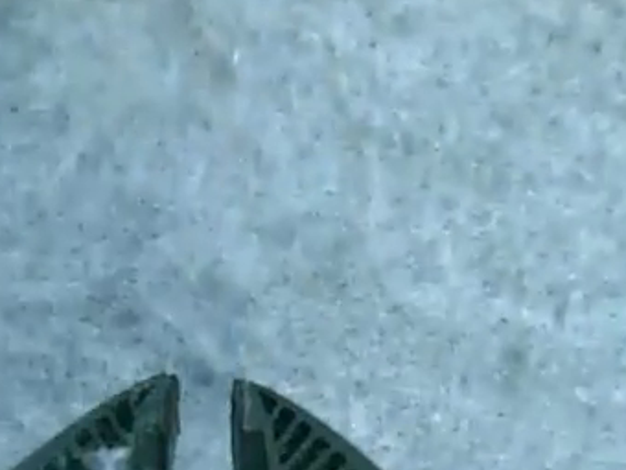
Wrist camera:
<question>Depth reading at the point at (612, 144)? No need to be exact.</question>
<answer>15 centimetres</answer>
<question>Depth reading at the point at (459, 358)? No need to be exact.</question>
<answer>14 centimetres</answer>
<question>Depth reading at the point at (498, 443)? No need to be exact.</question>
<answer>14 centimetres</answer>
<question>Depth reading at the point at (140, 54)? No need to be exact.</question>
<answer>14 centimetres</answer>
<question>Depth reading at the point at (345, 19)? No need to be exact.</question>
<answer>15 centimetres</answer>
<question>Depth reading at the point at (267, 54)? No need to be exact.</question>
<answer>14 centimetres</answer>
